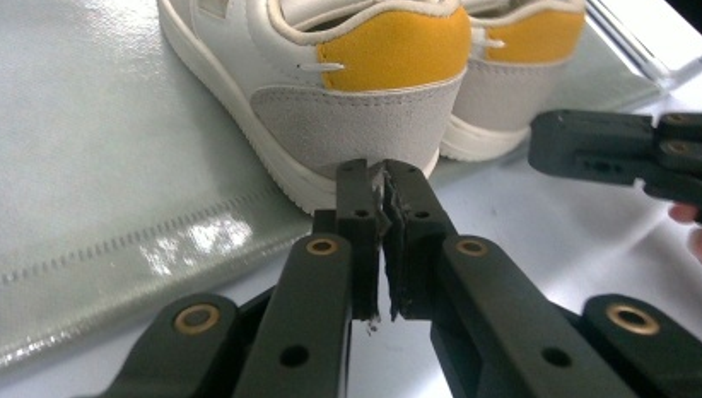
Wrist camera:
Query: I want the one farther from the camera, the point at (76, 209) or the point at (154, 58).
Result: The point at (154, 58).
Query: In this picture, how far from the camera is the point at (219, 82)? Roughly is fine. Write numbers in words.
Result: Five inches.
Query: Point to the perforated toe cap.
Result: Can't see any perforated toe cap.
Query: Does this frame include the glossy grey mat? Answer yes or no.
Result: Yes.
